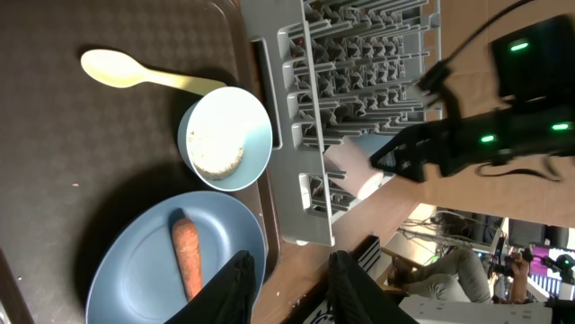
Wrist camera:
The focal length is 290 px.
| forward gap from the gripper tips along the tool axis to the bowl seen at 230,112 | 287 millimeters |
| the bowl seen at 230,112 offset left or right of the gripper | left 74 millimeters |
